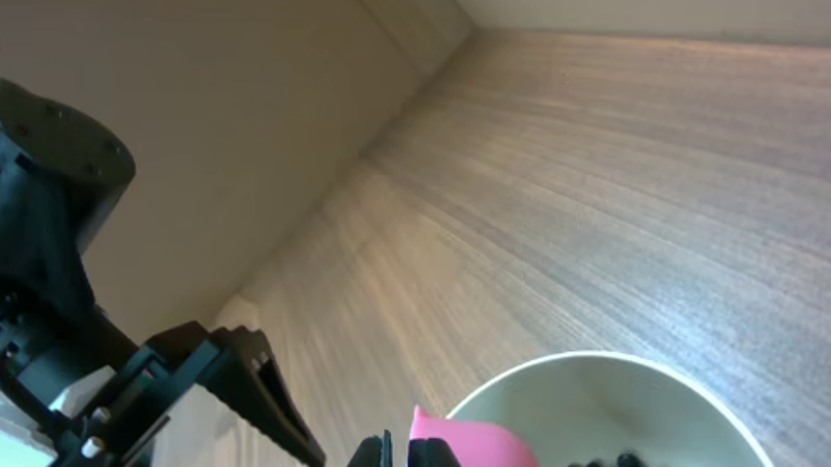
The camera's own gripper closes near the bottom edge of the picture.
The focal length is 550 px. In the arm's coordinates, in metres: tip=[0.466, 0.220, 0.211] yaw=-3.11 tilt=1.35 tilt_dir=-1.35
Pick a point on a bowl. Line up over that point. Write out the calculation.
Bowl: pixel (592, 405)
Spot straight below the gripper: below the picture
Offset right in the picture ≈ -0.016 m
Offset up in the picture ≈ 0.098 m
Picture right, in the arm's axes = (cos(yaw), sin(yaw)) = (cos(-3.11), sin(-3.11)) = (-1.000, -0.032)
Picture up, in the arm's axes = (-sin(yaw), cos(yaw)) = (0.032, -1.000)
Move = offset right × picture right + offset up × picture up = -0.016 × (-1.000, -0.032) + 0.098 × (0.032, -1.000) = (0.019, -0.097) m
Target = tip + move = (0.466, 0.220) + (0.019, -0.097) = (0.485, 0.123) m
Distance to move = √(0.019² + (-0.097)²) = 0.099 m
Lined up before moving (within 0.02 m)? 0.099 ≥ 0.02, so no
